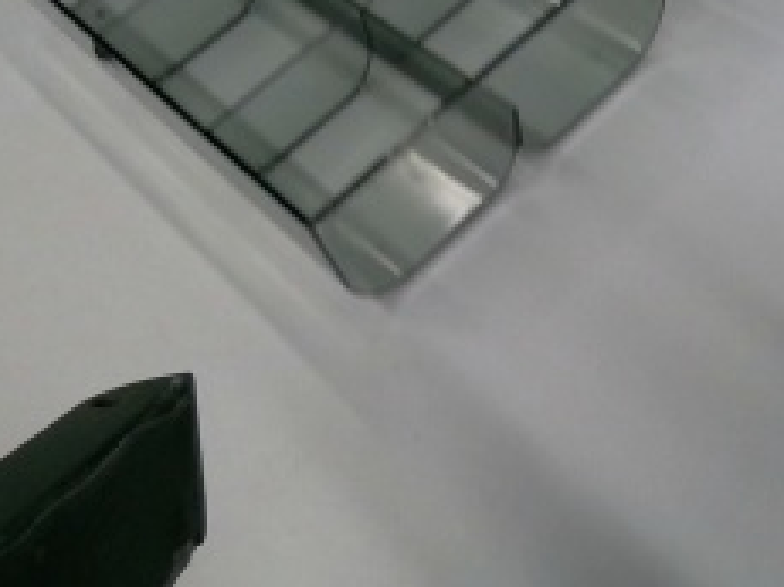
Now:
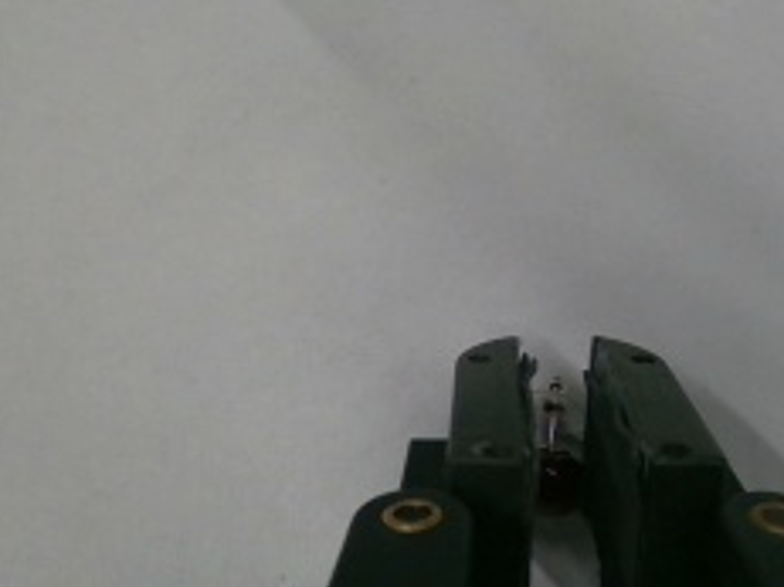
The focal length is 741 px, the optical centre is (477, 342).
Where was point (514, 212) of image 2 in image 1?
[496, 541]
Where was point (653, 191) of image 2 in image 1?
[597, 522]
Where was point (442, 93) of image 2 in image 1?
[440, 444]
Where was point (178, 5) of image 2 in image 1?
[245, 374]
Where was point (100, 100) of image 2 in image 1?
hidden
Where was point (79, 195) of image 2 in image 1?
hidden
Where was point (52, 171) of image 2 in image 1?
hidden
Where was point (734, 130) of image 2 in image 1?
[655, 470]
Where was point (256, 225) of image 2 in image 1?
[308, 555]
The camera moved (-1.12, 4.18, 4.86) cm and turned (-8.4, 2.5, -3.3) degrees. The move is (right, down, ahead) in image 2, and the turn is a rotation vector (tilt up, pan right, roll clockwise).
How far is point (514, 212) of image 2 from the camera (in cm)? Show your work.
Match in image 1: (496, 541)
Lens distortion: small
With the camera's turn undone = (496, 541) rotated by (8.4, -2.5, 3.3) degrees = (455, 428)
Shift in y = 428 − 212 = 216 px
Pixels from centre = 428 − 342 = 86 px
Depth = (focal length × move down − pixels from centre × move ahead) ÷ shift = (741 × 4.18 − 86 × 4.86) ÷ 216 = (3097.38 − 417.96) ÷ 216 = 2679.42 ÷ 216 = 12.4 cm
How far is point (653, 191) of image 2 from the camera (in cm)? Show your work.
Match in image 1: (597, 522)
Lens distortion: small
With the camera's turn undone = (597, 522) rotated by (8.4, -2.5, 3.3) degrees = (554, 415)
Shift in y = 415 − 191 = 224 px
Pixels from centre = 415 − 342 = 73 px
Depth = (focal length × move down − pixels from centre × move ahead) ÷ shift = (741 × 4.18 − 73 × 4.86) ÷ 224 = (3097.38 − 354.78) ÷ 224 = 2742.6 ÷ 224 = 12.2 cm
